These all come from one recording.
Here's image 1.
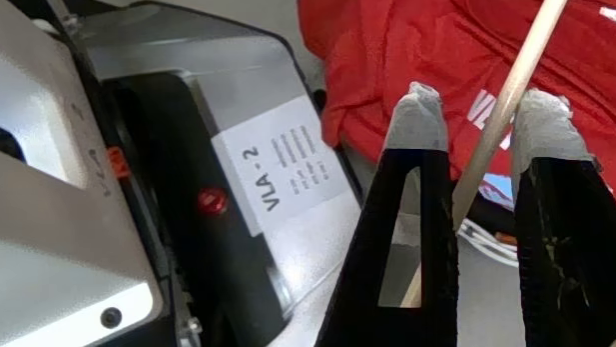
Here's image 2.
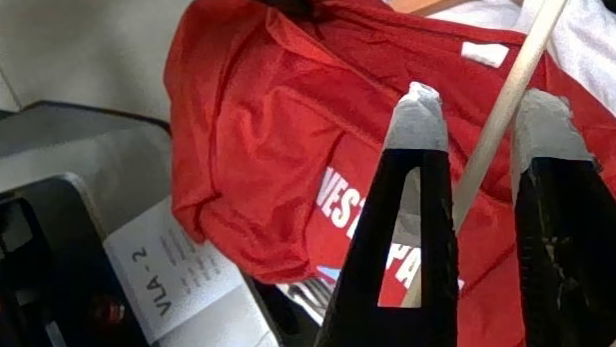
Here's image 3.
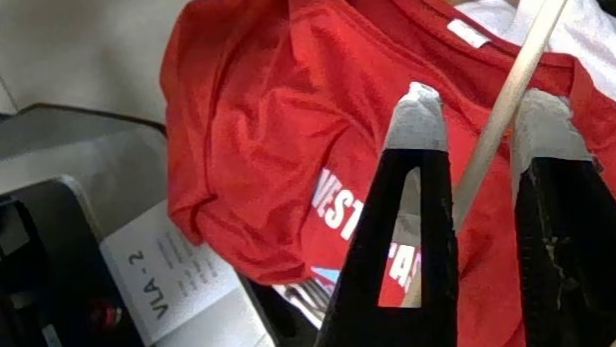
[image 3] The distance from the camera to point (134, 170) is 59.8 centimeters.
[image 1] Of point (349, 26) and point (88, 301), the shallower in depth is point (88, 301).
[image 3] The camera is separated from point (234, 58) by 46.4 centimeters.
